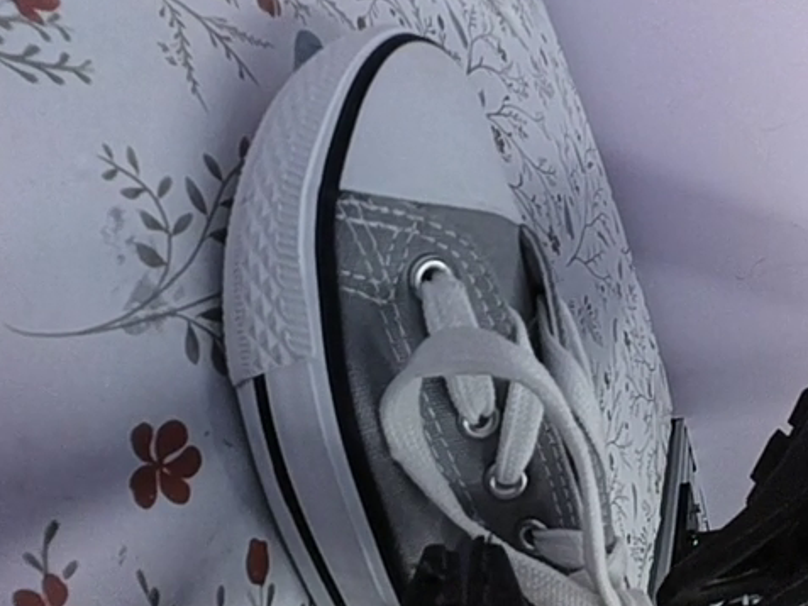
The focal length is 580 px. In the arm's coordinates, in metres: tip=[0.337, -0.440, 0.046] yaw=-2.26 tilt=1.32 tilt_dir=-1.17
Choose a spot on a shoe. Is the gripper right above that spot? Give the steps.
Shoe: at (412, 380)
Spot straight below the gripper: (373, 568)
Offset right in the picture: about -0.015 m, after correcting for the viewing angle (in raw pixels, the point is right of the landing spot)
Offset up in the picture: about 0.032 m
Picture right, in the arm's axes = (cos(yaw), sin(yaw)) = (cos(-2.26), sin(-2.26)) = (-0.636, -0.772)
Picture up, in the arm's axes = (-sin(yaw), cos(yaw)) = (0.772, -0.636)
Move = offset right * picture right + offset up * picture up = -0.015 * (-0.636, -0.772) + 0.032 * (0.772, -0.636) = (0.034, -0.009) m
Goal = tip + move = (0.337, -0.440) + (0.034, -0.009) = (0.371, -0.449) m
Length of the move = sqrt(0.034^2 + (-0.009)^2) = 0.035 m
Lined up (within 0.02 m)? 0.035 >= 0.02, so no
